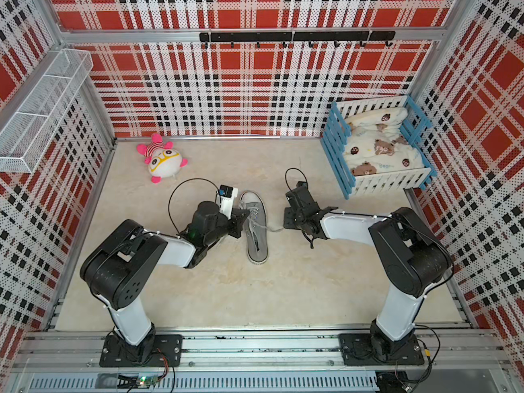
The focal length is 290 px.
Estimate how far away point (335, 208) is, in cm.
72.4
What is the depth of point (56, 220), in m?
0.918
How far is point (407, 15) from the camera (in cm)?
88.9
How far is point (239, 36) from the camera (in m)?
0.904
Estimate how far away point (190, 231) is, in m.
0.752
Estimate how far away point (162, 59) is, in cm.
100.6
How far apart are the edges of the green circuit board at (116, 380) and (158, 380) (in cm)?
12.6
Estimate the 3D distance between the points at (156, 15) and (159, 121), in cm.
45.5
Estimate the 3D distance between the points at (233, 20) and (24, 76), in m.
0.601
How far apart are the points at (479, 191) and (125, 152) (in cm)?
120.3
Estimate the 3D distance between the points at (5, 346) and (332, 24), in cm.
123.8
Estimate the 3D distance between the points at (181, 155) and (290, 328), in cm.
68.0
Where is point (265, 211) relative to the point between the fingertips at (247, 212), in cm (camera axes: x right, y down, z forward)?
6.0, 0.9, 6.6
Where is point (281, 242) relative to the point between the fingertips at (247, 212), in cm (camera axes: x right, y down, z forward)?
11.0, 10.3, 2.7
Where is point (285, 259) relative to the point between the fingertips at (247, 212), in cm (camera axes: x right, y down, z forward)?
11.5, 14.4, -1.2
